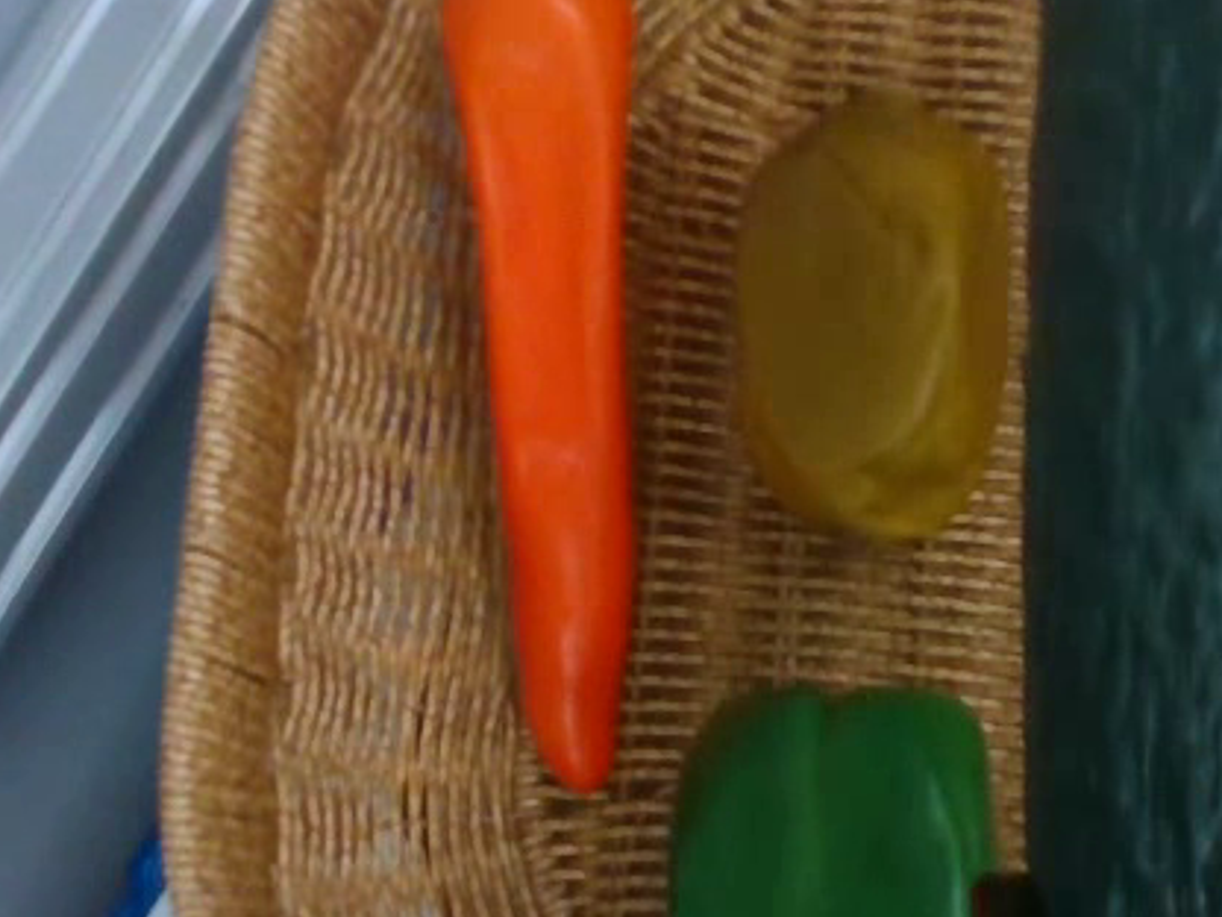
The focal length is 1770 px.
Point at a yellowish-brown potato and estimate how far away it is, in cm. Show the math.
Location: (876, 315)
Opposite edges: (867, 539), (878, 89)
Size in pixels = sqrt((878 - 867)^2 + (539 - 89)^2) = 450 px
Real size ≈ 9.2 cm
Depth = focal length * real size / size in pixels = 1770 * 9.2 / 450 = 36.2 cm
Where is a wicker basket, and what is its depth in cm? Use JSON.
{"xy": [283, 680], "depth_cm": 36.7}
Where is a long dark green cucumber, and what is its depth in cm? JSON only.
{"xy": [1191, 477], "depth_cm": 14.6}
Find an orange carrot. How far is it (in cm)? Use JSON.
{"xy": [547, 327], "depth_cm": 36.6}
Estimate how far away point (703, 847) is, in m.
0.334
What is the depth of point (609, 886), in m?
0.388
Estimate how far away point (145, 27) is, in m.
0.393
